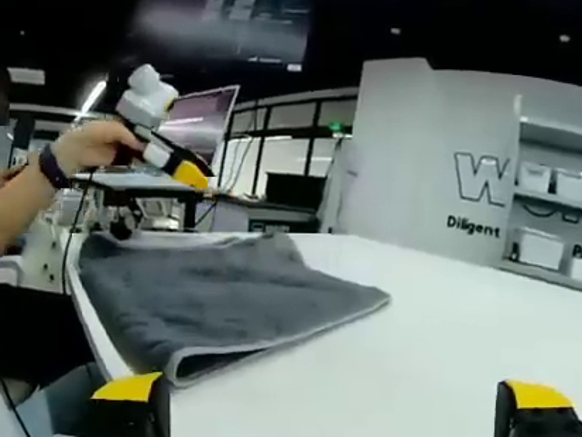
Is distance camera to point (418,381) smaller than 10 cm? no
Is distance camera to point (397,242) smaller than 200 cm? no
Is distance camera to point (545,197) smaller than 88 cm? no
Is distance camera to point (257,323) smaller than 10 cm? no
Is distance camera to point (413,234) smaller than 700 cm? yes
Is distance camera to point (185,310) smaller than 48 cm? yes
